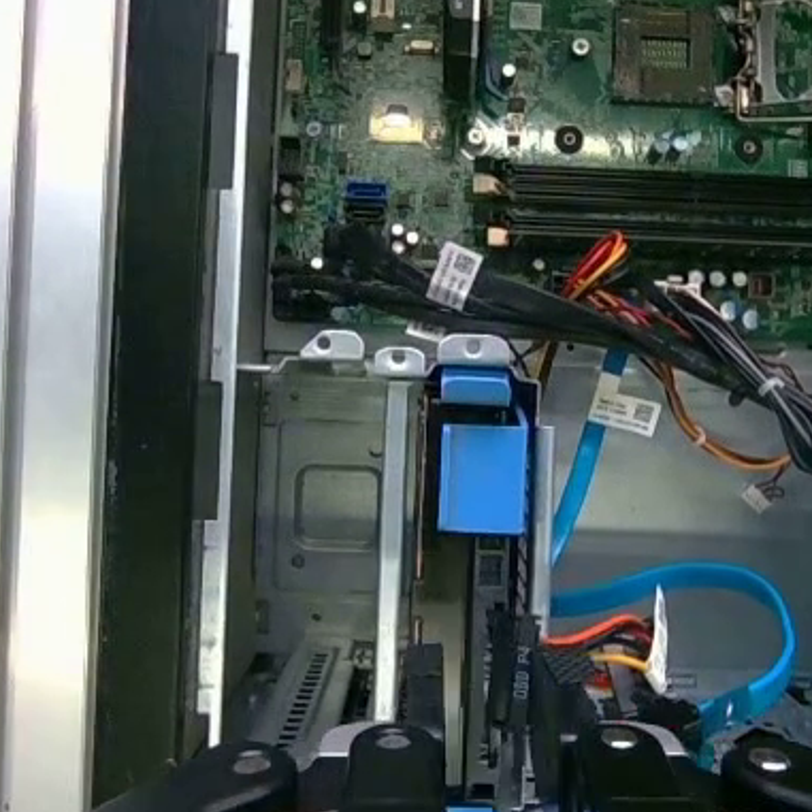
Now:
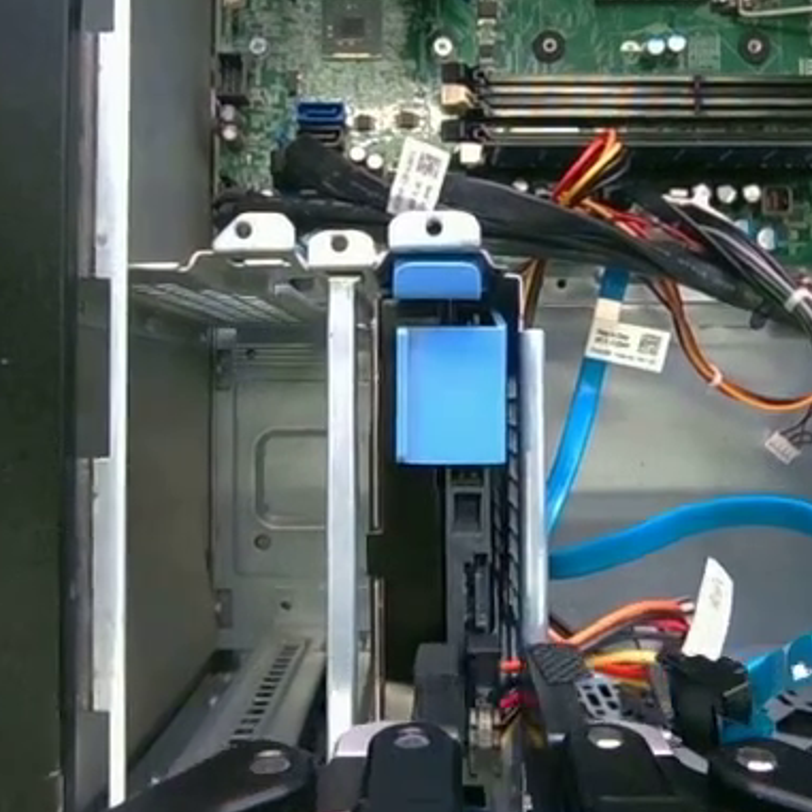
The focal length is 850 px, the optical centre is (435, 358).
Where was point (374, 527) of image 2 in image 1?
[416, 577]
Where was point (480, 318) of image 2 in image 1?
[507, 415]
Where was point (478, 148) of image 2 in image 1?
[503, 233]
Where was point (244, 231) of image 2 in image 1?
[324, 344]
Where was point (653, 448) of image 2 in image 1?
[643, 494]
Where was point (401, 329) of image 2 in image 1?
[446, 426]
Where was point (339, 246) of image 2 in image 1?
[398, 358]
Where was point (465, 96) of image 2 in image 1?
[494, 186]
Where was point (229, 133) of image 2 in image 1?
[286, 206]
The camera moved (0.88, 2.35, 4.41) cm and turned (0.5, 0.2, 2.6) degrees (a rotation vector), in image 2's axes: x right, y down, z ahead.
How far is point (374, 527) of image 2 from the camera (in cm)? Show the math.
Match in image 1: (416, 577)
Lens distortion: small
Without the rotation = (416, 577) rotated by (-0.5, -0.2, -2.6) degrees = (423, 586)
Shift in y = 586 - 527 = 59 px
Pixels from centre = 586 - 358 = 228 px
Depth = (focal length * move down - pixels from centre * move ahead) / shift = (850 * 2.35 - 228 * 4.41) / 59 = (1997.5 - 1005.48) / 59 = 992.02 / 59 = 16.8 cm
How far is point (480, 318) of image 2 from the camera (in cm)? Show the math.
Match in image 1: (507, 415)
Lens distortion: small
Without the rotation = (507, 415) rotated by (-0.5, -0.2, -2.6) degrees = (507, 419)
Shift in y = 419 - 318 = 101 px
Pixels from centre = 419 - 358 = 61 px
Depth = (focal length * move down - pixels from centre * move ahead) / shift = (850 * 2.35 - 61 * 4.41) / 101 = (1997.5 - 269.01) / 101 = 1728.49 / 101 = 17.1 cm
